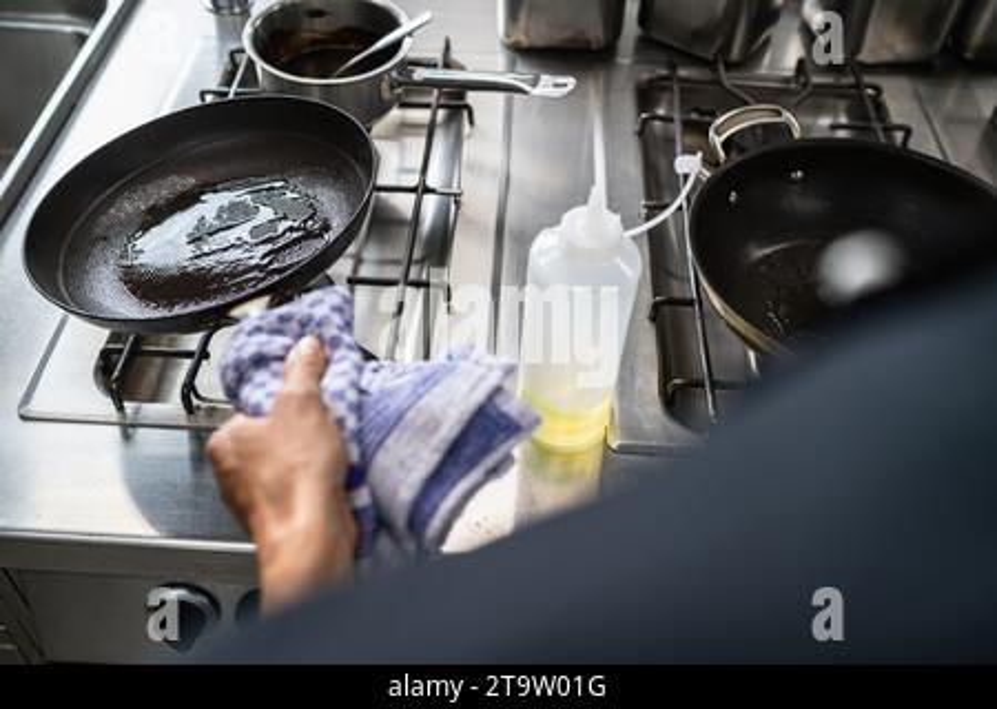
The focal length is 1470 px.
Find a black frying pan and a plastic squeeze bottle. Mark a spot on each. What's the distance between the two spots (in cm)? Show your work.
Black frying pan: pixel (202, 213), depth ~ 117.4 cm
Plastic squeeze bottle: pixel (577, 324), depth ~ 103.7 cm
Difference across the image ~ 30.5 cm
Depth difference = 117.4 - 103.7 = 13.7 cm
Distance = sqrt(difference across the image**2 + depth difference**2) = sqrt(30.5**2 + 13.7**2) = 33.4 cm
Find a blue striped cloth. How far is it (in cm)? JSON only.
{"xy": [388, 419], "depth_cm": 93.4}
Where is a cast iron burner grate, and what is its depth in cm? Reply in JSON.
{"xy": [685, 131], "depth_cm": 135.2}
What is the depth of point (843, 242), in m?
1.191
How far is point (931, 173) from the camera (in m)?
1.180
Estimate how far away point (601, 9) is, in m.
1.384
